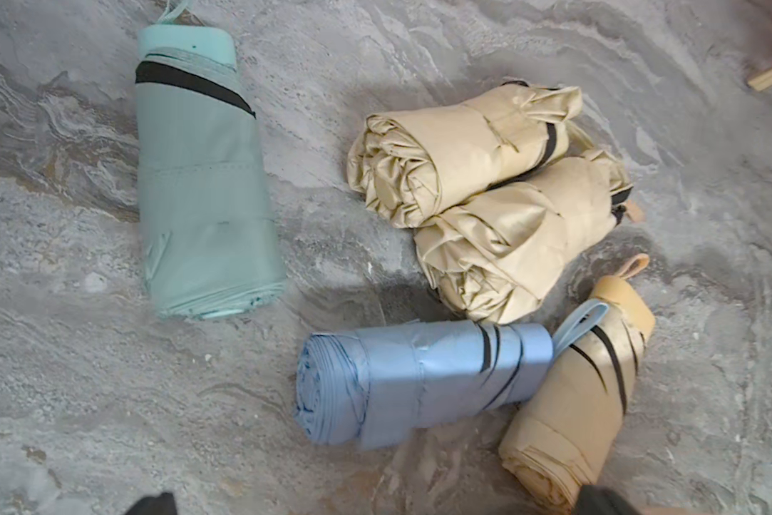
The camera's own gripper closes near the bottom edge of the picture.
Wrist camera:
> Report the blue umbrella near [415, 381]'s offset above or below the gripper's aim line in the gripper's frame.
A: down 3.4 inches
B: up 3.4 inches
A: down 3.4 inches
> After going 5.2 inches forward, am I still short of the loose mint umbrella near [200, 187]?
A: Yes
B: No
A: Yes
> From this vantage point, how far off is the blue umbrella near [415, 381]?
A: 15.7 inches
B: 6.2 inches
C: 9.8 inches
C: 9.8 inches
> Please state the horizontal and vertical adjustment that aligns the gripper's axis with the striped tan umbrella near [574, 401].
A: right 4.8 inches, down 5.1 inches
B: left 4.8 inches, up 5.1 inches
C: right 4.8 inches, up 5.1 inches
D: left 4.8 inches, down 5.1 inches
A: right 4.8 inches, down 5.1 inches
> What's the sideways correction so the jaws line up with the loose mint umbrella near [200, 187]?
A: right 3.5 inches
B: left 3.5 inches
B: left 3.5 inches
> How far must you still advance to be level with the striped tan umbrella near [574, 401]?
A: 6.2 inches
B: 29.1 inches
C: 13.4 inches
A: 6.2 inches
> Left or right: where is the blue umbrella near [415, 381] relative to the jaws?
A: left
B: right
B: right
